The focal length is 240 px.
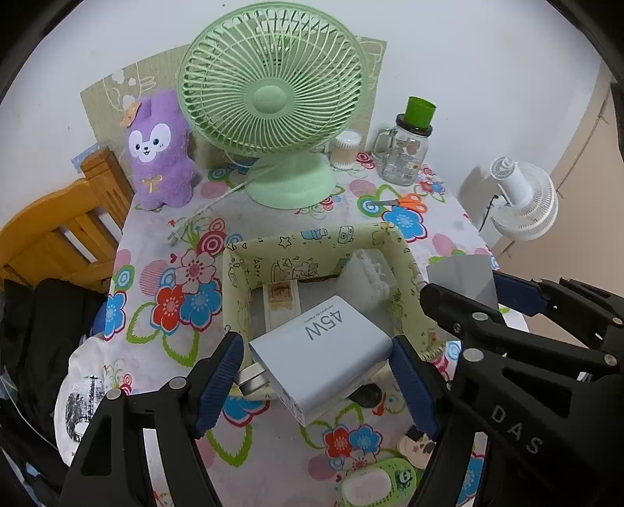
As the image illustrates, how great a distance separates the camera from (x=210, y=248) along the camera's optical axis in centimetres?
35.1

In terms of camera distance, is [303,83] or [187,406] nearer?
[187,406]

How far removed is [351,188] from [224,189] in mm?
248

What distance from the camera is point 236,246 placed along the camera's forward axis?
0.24m

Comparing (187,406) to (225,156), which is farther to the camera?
(225,156)

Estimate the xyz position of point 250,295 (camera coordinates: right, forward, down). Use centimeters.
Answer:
(-8.0, 29.6, 3.0)

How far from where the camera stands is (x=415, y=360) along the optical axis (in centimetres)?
8.4

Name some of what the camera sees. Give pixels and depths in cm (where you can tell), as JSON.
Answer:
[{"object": "purple plush toy", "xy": [160, 152], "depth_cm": 30.4}, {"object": "bench", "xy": [48, 221]}, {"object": "green fan", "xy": [273, 101], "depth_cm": 19.7}, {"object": "pale yellow storage box", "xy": [312, 242], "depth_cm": 25.4}, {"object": "glass jar", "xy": [406, 152]}]

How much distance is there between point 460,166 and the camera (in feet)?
2.07

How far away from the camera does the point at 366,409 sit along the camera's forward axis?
24.8 centimetres

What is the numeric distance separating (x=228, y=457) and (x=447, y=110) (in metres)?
0.81

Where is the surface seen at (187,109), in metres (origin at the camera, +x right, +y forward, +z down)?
(-0.150, 0.205, -0.194)

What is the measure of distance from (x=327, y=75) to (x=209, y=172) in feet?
1.19

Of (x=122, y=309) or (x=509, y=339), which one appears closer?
(x=509, y=339)

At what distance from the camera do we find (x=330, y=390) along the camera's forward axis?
0.295 ft

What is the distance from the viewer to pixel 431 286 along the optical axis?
0.382 feet

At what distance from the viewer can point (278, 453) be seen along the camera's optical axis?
215 millimetres

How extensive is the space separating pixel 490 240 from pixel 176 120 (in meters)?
1.58
